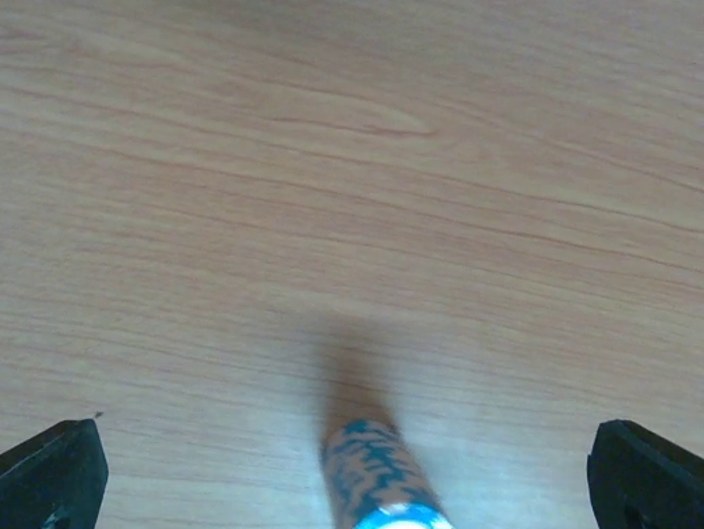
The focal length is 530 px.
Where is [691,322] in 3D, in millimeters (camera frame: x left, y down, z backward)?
(-163, 28, -257)

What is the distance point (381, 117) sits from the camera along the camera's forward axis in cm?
22.2

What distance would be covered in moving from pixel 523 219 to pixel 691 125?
3.56 inches

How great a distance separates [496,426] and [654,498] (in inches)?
7.00

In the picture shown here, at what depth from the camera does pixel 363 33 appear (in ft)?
0.711

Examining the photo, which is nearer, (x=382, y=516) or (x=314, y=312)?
(x=382, y=516)

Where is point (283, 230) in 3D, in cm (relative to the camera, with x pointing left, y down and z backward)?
(2.9, -1.4, -22.2)

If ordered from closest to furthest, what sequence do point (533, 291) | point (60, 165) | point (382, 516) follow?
1. point (382, 516)
2. point (60, 165)
3. point (533, 291)

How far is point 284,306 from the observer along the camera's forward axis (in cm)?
22.6

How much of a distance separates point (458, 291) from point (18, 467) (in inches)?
7.48

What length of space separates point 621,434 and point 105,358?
0.643 ft

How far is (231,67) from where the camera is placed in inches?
8.29

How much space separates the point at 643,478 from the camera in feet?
0.259

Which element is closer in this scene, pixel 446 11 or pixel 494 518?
pixel 446 11

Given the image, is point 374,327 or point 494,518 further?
point 494,518

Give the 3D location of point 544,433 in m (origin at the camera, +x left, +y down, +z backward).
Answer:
(-0.091, 0.080, -0.252)

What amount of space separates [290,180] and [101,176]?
7.5cm

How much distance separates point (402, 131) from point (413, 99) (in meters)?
0.014

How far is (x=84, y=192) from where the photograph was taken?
0.208 meters

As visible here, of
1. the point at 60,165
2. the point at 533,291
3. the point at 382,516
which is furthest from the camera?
the point at 533,291

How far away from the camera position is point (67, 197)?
0.679ft

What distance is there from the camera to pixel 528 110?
23.1cm

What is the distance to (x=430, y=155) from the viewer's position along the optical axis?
0.227 meters
